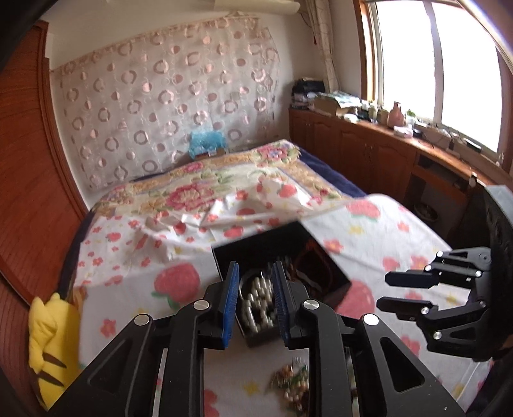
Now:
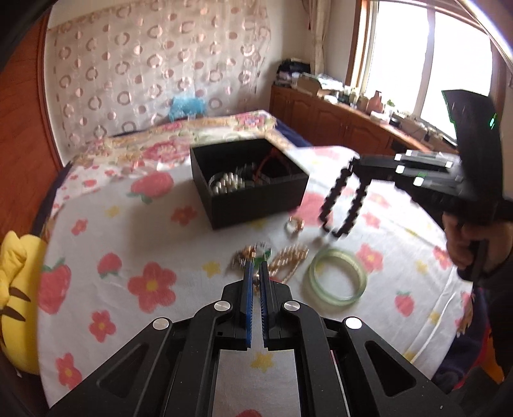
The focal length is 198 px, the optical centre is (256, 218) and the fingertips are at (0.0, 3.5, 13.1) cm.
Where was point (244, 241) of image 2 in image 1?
[281, 359]
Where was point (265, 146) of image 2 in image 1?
[299, 230]
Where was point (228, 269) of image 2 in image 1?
[267, 389]
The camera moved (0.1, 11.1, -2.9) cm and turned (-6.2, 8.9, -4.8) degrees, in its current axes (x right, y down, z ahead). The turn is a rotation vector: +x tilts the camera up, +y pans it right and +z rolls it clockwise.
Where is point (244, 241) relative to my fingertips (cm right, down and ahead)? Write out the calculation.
In image 1: (281, 359)
Lens distortion: too large to triangulate
Depth by eye ≈ 22.8 cm
Right of the camera = (x − centre x) × depth / focal length = (244 − 256) × 22.8 / 198 = -1.4 cm
Down from the camera = (y − centre y) × depth / focal length = (241 − 218) × 22.8 / 198 = 2.6 cm
Offset = (right, down, depth) − fingertips = (-1.4, 2.6, 22.8) − (0.0, 3.5, 13.1) = (-1.4, -0.9, 9.7) cm
Between the fingers? no
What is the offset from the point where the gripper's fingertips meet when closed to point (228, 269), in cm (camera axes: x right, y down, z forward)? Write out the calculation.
In image 1: (267, 389)
Lens distortion: too large to triangulate
Depth by eye ≈ 19.9 cm
Right of the camera ≈ -2.9 cm
Down from the camera ≈ 5.3 cm
Offset = (right, down, depth) − fingertips = (-2.9, 5.3, 19.9) − (0.0, 3.5, 13.1) = (-2.9, 1.8, 6.8) cm
Between the fingers? no
